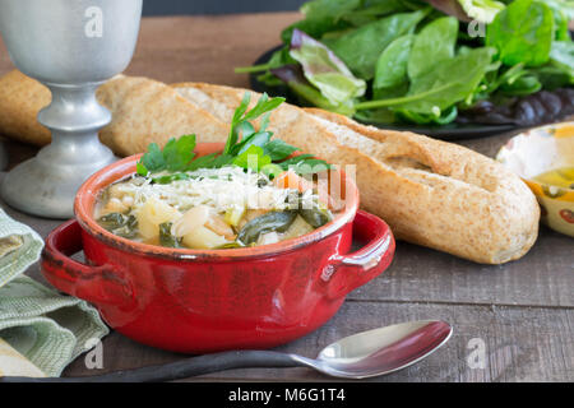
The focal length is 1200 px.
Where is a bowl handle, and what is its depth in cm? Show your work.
Location: (80, 272)
Opposite edges: (46, 239), (124, 304)
Span in pixels = √((124 - 46)² + (304 - 239)²) = 102 px
Real span ≈ 4.8 cm
Depth = focal length × real span / span in pixels = 1200 × 4.8 / 102 = 56.5 cm
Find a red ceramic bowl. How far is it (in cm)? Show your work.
Location: (213, 277)
Opposite edges: (42, 272), (374, 277)
Span in pixels = √((374 - 42)² + (277 - 272)²) = 332 px
Real span ≈ 15.8 cm
Depth = focal length × real span / span in pixels = 1200 × 15.8 / 332 = 57.1 cm
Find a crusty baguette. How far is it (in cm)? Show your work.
Location: (410, 180)
Opposite edges: (175, 86), (535, 236)
Span in pixels = √((535 - 175)² + (236 - 86)²) = 390 px
Real span ≈ 22.3 cm
Depth = focal length × real span / span in pixels = 1200 × 22.3 / 390 = 68.6 cm
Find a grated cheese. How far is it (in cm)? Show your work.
Location: (209, 191)
Opposite edges: (115, 186), (311, 194)
Span in pixels = √((311 - 115)² + (194 - 186)²) = 196 px
Real span ≈ 9.8 cm
Depth = focal length × real span / span in pixels = 1200 × 9.8 / 196 = 60.0 cm
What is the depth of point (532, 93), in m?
0.854
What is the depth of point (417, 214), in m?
0.678
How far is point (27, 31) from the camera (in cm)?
68.6
